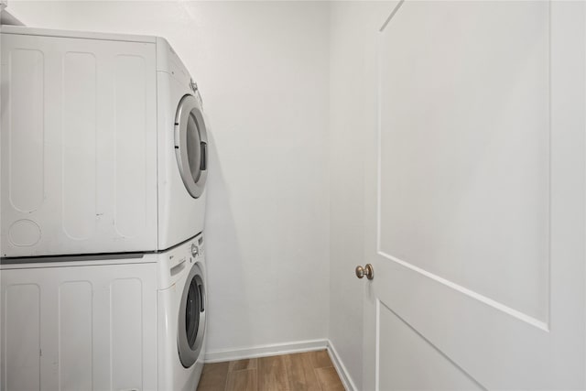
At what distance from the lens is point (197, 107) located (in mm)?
1414

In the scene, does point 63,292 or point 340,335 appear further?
point 340,335

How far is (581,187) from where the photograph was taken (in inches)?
14.6

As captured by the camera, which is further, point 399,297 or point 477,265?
point 399,297

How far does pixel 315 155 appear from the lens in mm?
1960

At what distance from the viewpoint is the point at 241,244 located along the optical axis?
1.87m

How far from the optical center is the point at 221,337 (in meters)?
1.83

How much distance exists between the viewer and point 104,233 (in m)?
1.04

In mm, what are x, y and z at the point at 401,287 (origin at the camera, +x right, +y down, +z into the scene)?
(352, 297, 814)

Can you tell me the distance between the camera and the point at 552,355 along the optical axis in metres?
0.40

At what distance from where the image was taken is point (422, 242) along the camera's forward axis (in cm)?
74

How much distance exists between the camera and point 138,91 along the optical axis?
1.06m

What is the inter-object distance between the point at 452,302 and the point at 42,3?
100 inches

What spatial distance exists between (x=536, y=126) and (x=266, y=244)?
1.66 metres

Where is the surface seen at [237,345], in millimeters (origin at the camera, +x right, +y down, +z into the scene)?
(-407, 1104, 1846)

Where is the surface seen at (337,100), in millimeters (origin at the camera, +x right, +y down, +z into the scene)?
(315, -676, 1784)

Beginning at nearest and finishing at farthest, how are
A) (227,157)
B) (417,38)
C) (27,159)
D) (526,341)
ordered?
(526,341)
(417,38)
(27,159)
(227,157)

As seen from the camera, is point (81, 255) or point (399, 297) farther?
point (81, 255)

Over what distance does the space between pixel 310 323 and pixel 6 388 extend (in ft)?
5.28

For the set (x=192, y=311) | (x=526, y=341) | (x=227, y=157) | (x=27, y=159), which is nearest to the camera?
(x=526, y=341)

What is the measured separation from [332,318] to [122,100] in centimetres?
185

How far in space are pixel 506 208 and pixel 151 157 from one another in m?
1.19

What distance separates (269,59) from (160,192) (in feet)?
4.43
